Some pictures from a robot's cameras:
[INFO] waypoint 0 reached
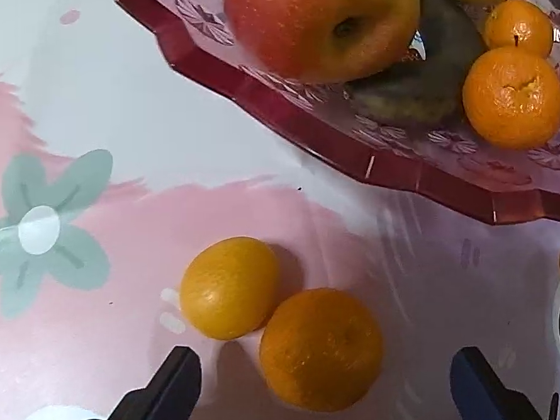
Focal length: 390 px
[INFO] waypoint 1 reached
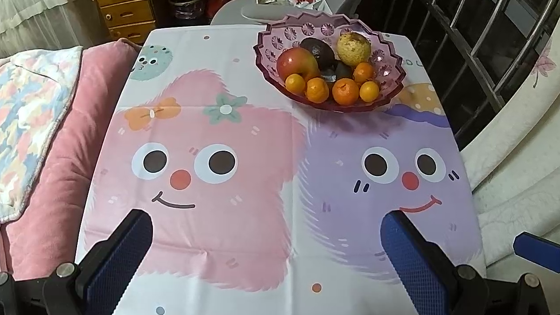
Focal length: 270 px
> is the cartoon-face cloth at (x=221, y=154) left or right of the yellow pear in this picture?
Left
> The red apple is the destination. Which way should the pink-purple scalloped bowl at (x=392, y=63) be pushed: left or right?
Left
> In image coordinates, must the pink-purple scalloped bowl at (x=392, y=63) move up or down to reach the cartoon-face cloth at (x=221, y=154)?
Down
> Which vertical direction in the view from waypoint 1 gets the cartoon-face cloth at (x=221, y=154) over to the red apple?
Up
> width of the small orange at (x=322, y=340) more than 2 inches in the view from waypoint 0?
No
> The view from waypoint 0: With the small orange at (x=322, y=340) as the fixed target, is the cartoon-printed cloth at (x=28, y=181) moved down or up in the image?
Down
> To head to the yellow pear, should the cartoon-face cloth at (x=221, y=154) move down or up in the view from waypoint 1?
Up
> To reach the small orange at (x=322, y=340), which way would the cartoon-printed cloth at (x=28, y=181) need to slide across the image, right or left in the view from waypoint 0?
Right
